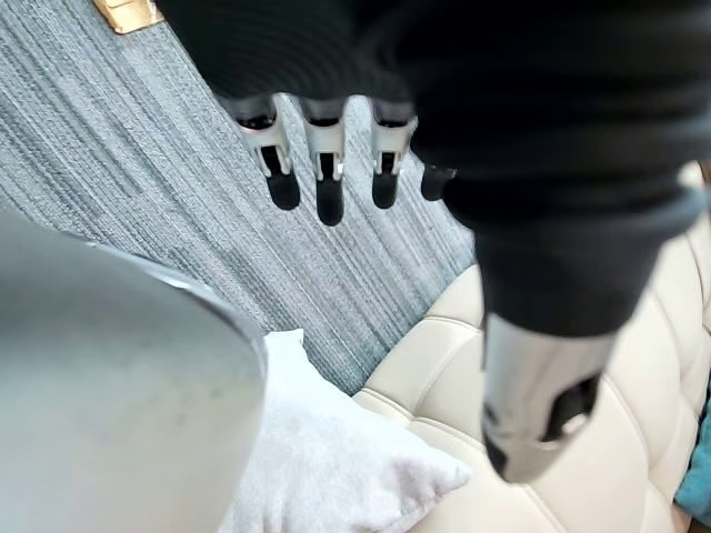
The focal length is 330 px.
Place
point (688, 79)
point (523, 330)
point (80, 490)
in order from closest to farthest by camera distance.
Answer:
point (688, 79)
point (523, 330)
point (80, 490)

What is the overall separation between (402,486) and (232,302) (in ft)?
1.186

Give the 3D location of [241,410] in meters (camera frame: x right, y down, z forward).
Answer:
(-0.059, 0.064, 0.161)

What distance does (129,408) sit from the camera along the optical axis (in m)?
0.122

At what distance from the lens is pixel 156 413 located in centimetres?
12.8

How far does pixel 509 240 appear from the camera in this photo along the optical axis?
61 mm

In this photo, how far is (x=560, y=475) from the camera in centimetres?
34.8

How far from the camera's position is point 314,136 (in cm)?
13.8

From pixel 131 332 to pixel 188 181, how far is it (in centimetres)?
44.3

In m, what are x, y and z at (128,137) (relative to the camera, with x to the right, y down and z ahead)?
(-0.324, -0.190, 0.460)

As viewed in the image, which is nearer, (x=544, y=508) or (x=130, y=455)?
(x=130, y=455)

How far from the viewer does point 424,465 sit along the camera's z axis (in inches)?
12.09

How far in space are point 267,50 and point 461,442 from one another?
0.433 m

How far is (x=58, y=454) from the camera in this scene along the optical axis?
10.6 cm

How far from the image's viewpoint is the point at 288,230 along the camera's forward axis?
1.909 feet

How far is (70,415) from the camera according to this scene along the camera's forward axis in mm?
109

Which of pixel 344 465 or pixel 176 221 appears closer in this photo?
pixel 344 465

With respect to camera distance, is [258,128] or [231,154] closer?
[258,128]

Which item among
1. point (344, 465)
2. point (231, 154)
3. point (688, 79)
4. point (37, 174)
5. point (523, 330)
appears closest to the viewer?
point (688, 79)

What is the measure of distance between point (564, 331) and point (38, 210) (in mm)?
562

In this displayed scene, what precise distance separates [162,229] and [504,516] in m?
0.540

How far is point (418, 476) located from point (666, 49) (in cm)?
33.4

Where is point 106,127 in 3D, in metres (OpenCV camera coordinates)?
(-0.346, -0.198, 0.447)
